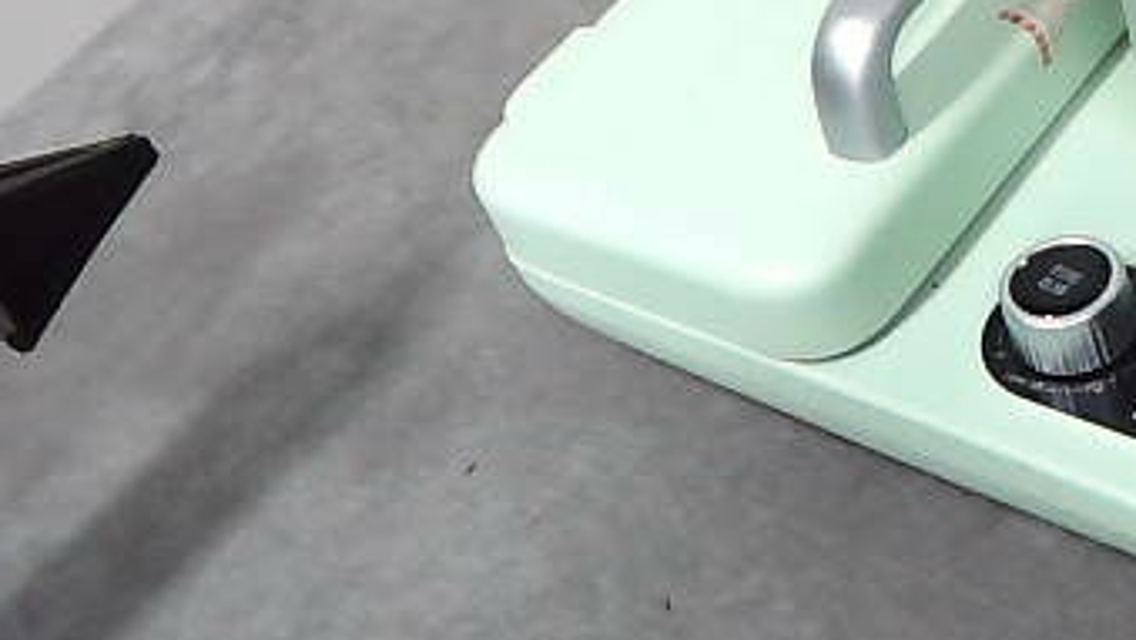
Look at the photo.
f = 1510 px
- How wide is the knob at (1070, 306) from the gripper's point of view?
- 0.033 meters
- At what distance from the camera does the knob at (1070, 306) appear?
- 0.389 meters
